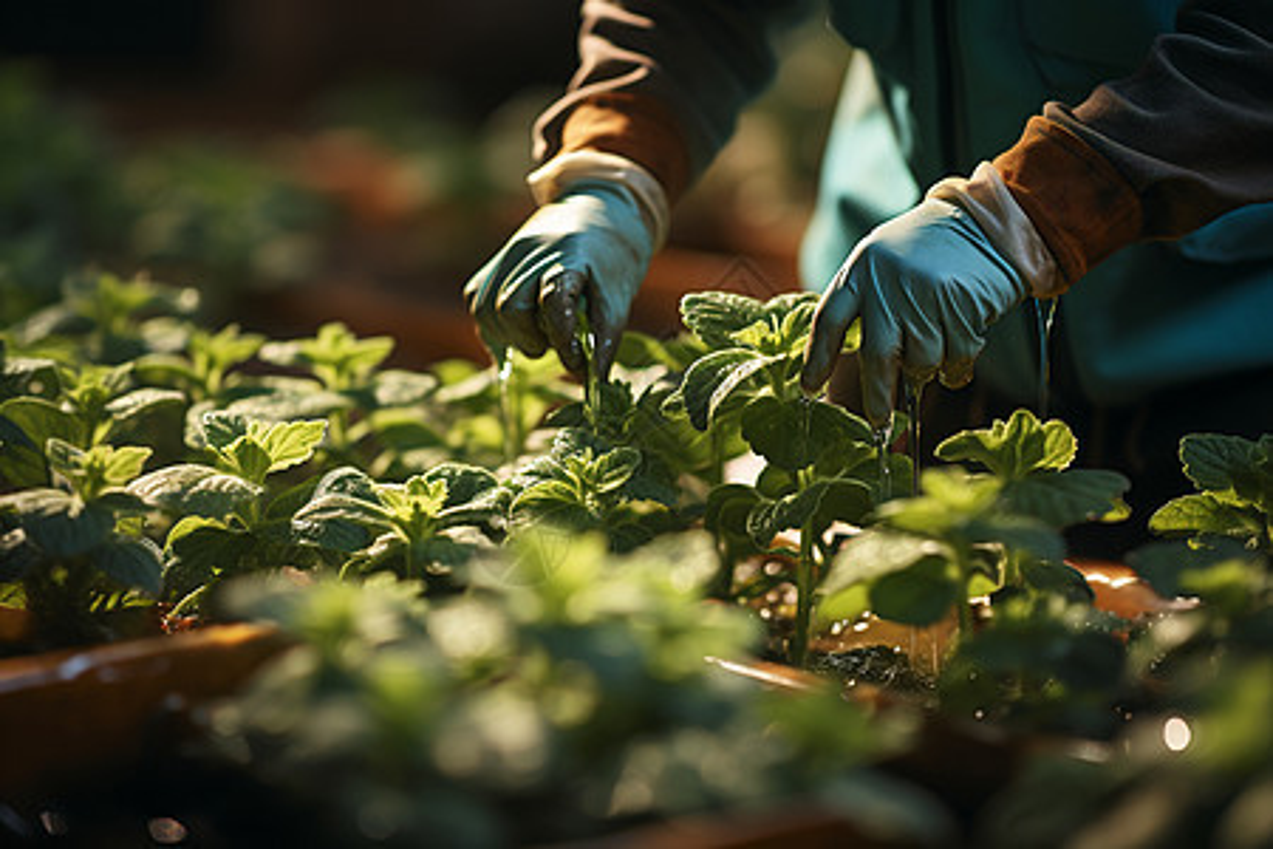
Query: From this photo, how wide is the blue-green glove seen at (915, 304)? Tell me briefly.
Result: Just about 10 centimeters.
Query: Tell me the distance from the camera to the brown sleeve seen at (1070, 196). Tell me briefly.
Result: About 132 centimeters from the camera.
